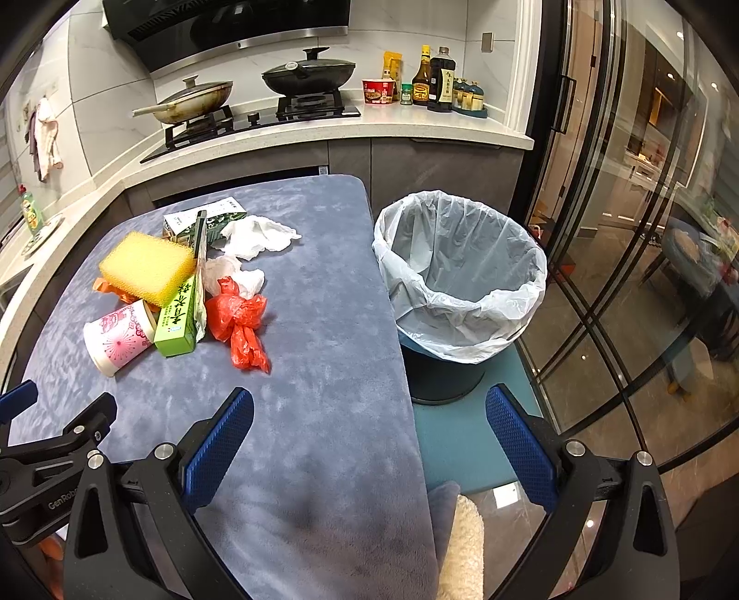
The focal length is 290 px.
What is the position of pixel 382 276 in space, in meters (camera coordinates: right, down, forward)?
(0.013, -0.041, 0.339)

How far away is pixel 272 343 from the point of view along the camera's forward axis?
0.27 meters

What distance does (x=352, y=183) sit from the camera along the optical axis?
0.50 metres

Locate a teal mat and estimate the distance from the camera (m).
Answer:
[457,439], 0.461 m

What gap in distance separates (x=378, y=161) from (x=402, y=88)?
480 mm

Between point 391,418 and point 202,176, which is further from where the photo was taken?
point 202,176

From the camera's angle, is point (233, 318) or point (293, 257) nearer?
point (233, 318)

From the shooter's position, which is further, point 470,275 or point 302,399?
point 470,275

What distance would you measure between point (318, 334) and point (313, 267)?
101 millimetres

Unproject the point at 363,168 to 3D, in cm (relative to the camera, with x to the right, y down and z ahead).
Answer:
(-2.1, -40.7, 74.9)

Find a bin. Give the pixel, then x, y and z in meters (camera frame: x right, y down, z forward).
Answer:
(461, 277), at (0.171, -0.064, 0.523)

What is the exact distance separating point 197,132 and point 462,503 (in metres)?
1.26

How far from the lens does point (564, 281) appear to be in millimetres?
779

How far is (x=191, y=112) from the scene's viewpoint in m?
0.63

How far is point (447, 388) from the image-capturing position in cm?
48.6

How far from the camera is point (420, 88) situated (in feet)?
2.79

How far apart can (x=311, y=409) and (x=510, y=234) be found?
0.39 meters

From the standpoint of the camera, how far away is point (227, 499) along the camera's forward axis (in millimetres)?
167

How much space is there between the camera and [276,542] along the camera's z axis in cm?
14.9
